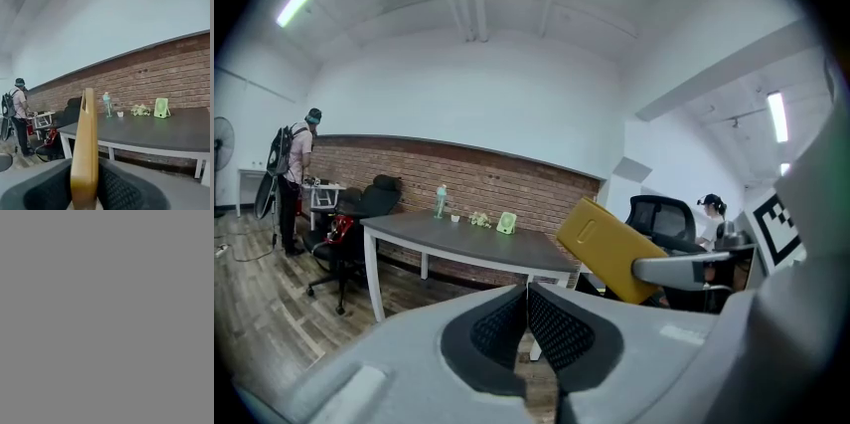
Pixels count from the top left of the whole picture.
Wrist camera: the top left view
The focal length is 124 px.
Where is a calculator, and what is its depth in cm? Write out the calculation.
Pixel: (84, 148)
Opposite edges: (73, 152), (98, 152)
Size in pixels = 98 - 73 = 25 px
True size ~ 1.9 cm
Depth = focal length * true size / size in pixels = 124 * 1.9 / 25 = 9.4 cm
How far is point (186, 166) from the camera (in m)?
1.104
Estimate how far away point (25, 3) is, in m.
2.092
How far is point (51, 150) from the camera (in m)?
1.447
